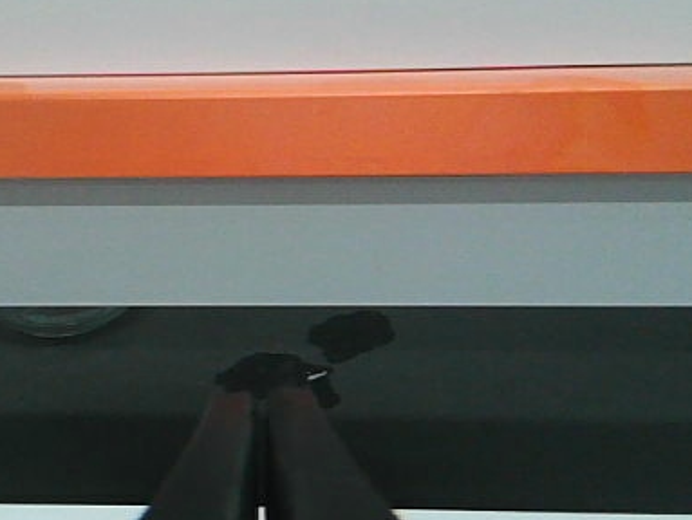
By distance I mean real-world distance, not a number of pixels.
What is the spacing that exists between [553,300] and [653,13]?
0.244 ft

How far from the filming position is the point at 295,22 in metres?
0.22

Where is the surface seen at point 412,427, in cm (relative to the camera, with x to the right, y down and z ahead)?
(2.7, 6.8, 37.4)

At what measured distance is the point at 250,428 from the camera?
0.10m

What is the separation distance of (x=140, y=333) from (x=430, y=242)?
0.24 metres

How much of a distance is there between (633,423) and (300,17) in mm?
244

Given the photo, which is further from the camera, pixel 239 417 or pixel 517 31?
pixel 517 31

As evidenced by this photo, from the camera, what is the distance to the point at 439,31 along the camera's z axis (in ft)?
0.72

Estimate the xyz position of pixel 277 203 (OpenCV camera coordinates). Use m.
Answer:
(-0.017, -0.015, 0.226)

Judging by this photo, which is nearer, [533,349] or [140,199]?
[140,199]

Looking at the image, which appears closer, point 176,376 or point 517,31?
point 517,31

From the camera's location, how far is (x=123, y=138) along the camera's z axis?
20.5 cm

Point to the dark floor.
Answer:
[580,408]

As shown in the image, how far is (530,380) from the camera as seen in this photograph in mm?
408

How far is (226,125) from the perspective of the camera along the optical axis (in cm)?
20.6

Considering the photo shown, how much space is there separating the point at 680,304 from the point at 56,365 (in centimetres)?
28.1

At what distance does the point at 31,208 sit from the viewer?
0.22 meters

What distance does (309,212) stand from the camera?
228 millimetres
